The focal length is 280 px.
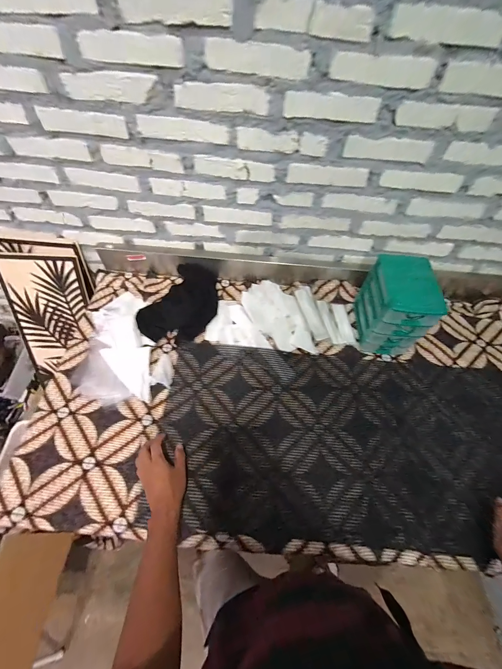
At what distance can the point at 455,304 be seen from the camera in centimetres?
93.0

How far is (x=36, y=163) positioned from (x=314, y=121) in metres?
0.703

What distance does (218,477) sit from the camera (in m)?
0.627

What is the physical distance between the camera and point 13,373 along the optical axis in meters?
1.304

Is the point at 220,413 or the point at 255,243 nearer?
the point at 220,413

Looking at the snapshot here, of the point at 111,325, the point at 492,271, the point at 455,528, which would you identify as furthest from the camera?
the point at 492,271

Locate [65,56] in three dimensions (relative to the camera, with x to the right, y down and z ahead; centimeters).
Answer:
(-35.6, -53.3, 52.8)

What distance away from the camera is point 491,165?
62.9cm

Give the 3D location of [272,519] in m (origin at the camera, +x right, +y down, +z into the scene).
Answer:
(0.046, 0.393, 0.585)

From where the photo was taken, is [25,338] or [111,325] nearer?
[111,325]

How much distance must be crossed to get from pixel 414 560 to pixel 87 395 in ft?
2.706

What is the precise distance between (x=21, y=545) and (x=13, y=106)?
3.345 ft

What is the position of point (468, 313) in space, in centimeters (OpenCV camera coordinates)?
(72.8, -7.0, 92.2)

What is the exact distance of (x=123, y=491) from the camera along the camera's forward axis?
1.956 ft

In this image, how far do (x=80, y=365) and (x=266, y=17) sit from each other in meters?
0.852

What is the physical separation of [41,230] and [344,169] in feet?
3.056

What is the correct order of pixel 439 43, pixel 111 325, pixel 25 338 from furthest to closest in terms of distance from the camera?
pixel 25 338
pixel 111 325
pixel 439 43

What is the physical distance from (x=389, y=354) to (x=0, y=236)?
1.319 meters

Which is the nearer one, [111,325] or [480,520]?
[480,520]

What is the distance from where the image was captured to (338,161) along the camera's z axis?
653mm

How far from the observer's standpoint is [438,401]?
0.748 metres

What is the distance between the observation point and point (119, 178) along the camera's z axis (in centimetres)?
72.3

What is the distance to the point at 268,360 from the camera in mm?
791
